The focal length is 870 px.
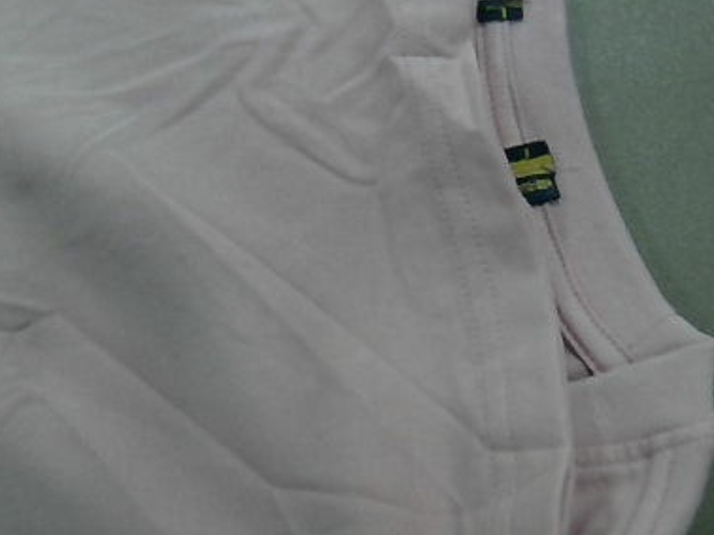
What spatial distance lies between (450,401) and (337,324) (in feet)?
0.112

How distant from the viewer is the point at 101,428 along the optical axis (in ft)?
0.699

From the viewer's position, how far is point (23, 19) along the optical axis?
10.24 inches

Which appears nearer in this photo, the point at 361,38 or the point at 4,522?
the point at 4,522

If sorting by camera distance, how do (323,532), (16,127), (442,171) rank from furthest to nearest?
1. (16,127)
2. (442,171)
3. (323,532)

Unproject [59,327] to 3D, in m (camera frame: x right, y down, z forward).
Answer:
(-0.074, 0.015, 0.226)

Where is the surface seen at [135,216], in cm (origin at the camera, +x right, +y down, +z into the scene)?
(-5.5, -1.3, 22.6)

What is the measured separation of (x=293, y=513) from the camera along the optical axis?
199 millimetres

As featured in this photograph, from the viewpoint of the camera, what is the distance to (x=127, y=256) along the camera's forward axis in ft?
0.736

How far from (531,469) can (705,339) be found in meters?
0.050

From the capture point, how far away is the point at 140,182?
0.230 meters

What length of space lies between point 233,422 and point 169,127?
8.2 cm

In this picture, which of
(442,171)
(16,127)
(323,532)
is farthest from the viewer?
(16,127)

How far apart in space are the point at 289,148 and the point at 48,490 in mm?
101

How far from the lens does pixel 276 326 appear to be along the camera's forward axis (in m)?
0.213

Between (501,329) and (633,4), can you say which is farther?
(633,4)

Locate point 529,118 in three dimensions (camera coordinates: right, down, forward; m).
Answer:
(0.044, -0.038, 0.223)

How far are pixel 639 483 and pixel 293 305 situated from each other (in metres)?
0.091

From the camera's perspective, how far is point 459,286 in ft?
0.685

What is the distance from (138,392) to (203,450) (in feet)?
0.074

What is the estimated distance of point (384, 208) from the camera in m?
0.222

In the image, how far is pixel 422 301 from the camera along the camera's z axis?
21.1cm

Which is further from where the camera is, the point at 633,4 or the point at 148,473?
the point at 633,4
